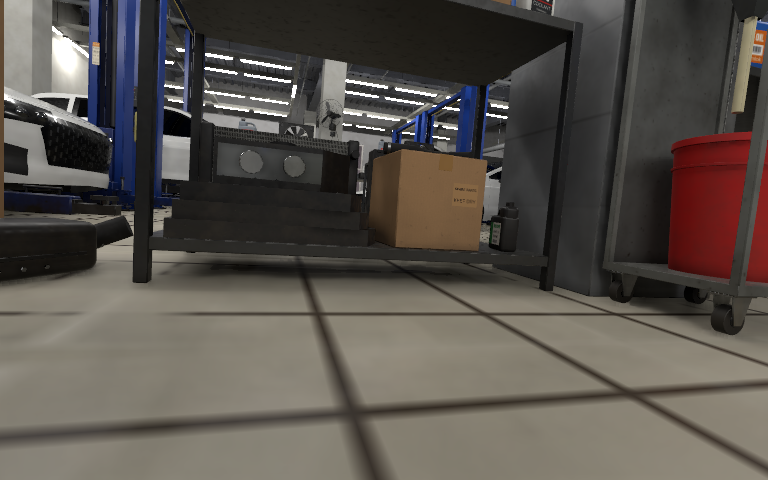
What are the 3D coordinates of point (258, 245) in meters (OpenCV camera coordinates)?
(-0.343, 0.015, 1.047)

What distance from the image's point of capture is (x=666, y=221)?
1277 mm

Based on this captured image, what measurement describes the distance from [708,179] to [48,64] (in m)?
9.579

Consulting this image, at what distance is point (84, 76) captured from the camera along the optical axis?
1125.3cm

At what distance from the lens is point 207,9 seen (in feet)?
4.215

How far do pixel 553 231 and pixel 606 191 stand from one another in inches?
8.08

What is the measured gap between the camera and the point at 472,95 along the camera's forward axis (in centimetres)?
924.5

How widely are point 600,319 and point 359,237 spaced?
67.4 centimetres

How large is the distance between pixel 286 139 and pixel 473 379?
1249mm

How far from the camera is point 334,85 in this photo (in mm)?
9758

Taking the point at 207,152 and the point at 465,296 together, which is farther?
the point at 207,152

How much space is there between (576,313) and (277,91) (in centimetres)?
1882.7

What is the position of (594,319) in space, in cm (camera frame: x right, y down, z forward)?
(53.2, 20.1, 96.8)

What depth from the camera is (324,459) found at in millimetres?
355

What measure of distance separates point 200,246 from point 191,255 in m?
0.546

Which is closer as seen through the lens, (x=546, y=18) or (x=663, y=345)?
(x=663, y=345)

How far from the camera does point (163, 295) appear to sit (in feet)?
2.879

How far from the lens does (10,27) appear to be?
6.349 meters

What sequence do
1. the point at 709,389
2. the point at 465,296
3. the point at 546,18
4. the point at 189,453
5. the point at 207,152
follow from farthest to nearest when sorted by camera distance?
the point at 207,152 → the point at 546,18 → the point at 465,296 → the point at 709,389 → the point at 189,453

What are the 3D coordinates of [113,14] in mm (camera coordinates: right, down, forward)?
(-2858, -2383, 4052)

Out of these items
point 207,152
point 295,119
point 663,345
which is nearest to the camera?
point 663,345

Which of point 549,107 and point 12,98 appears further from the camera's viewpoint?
point 12,98

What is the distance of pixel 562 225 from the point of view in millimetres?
1404
